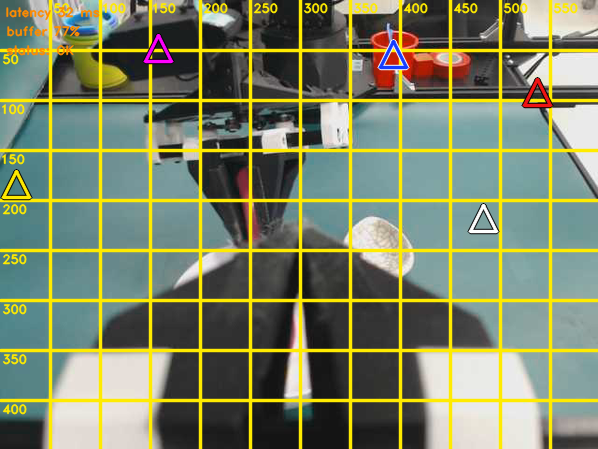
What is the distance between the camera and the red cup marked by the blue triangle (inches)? 33.7
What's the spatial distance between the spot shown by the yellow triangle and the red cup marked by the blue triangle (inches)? 21.0
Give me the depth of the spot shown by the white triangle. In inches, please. 24.3
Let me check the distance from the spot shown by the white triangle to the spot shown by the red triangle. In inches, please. 12.9
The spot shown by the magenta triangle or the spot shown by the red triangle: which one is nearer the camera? spot shown by the magenta triangle
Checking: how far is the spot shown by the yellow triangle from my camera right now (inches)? 27.1
